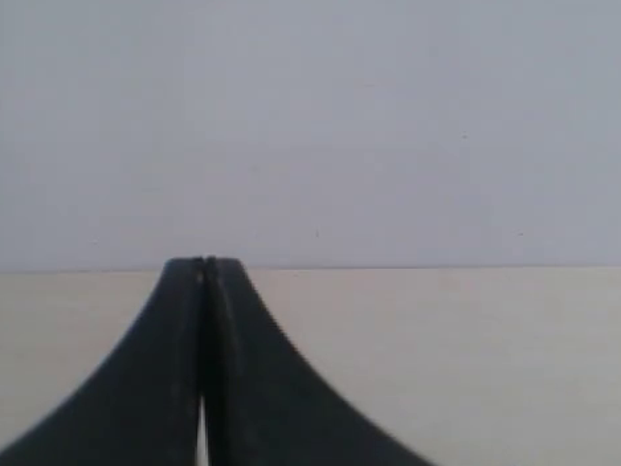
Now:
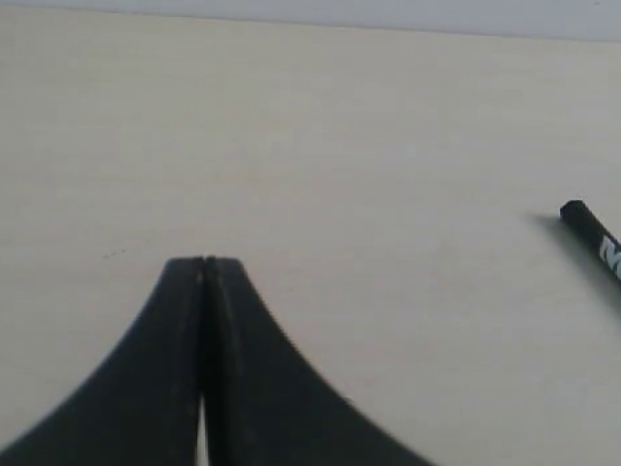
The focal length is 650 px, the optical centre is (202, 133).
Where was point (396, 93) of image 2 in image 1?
[349, 347]
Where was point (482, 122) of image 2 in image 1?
[429, 376]
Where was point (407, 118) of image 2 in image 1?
[360, 377]
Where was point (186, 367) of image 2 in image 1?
on the gripper
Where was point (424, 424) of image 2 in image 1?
out of view
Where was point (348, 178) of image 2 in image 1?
hidden
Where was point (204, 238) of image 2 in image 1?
out of view
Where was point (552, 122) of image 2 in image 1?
[493, 369]
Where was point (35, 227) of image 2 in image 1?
out of view
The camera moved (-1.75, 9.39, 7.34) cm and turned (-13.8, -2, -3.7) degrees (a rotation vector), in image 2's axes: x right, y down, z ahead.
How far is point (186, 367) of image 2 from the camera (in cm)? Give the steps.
Match in image 1: it moves with the camera, so can't triangulate
Depth by eye ≈ 8.1 cm
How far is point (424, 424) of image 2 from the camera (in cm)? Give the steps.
Match in image 1: out of view, so can't triangulate
Depth by eye ≈ 30.6 cm
